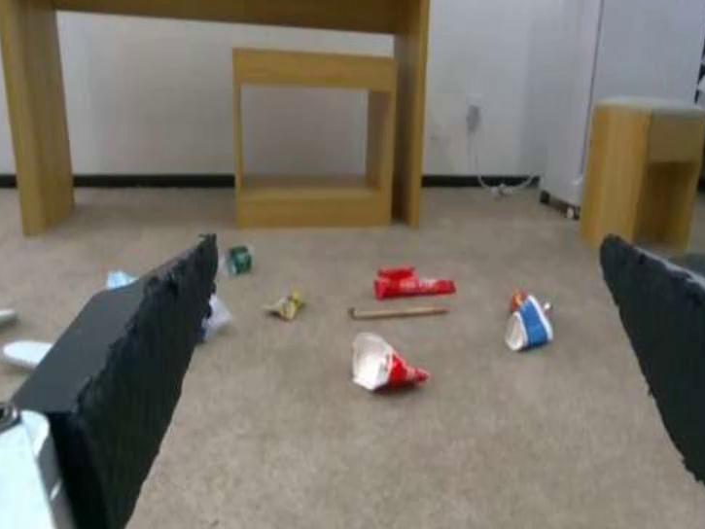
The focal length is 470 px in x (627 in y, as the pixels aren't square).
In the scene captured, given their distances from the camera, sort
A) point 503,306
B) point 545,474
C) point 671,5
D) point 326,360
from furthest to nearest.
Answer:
point 671,5
point 503,306
point 326,360
point 545,474

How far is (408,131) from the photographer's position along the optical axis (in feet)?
5.89

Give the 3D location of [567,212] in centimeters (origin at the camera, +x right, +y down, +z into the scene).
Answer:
(98.2, -17.8, 206.8)

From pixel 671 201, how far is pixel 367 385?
1.53 m

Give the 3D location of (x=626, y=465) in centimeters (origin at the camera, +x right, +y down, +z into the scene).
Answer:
(46.0, 25.3, 75.5)

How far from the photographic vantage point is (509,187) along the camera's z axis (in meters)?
2.53

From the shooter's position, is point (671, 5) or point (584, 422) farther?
point (671, 5)

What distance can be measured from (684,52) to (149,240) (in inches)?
88.91

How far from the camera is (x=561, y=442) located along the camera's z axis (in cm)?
80.0

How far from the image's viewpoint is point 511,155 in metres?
2.54

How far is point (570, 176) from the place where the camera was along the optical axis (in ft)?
6.73

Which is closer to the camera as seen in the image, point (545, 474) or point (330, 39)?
point (545, 474)

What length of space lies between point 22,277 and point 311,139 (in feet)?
4.35

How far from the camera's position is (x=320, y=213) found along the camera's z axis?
1772 mm

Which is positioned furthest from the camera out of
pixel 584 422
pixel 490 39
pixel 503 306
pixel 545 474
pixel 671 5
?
pixel 490 39

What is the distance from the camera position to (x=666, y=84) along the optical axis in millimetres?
1966

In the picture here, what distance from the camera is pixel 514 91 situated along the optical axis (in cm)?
246.7

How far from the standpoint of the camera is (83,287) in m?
1.26

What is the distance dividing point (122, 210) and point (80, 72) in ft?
1.96

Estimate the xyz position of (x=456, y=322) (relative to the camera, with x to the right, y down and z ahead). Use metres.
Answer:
(0.265, 0.110, 1.169)

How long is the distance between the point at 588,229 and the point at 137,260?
1617 mm

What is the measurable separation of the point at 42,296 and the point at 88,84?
1.17 meters

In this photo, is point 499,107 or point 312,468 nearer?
point 312,468
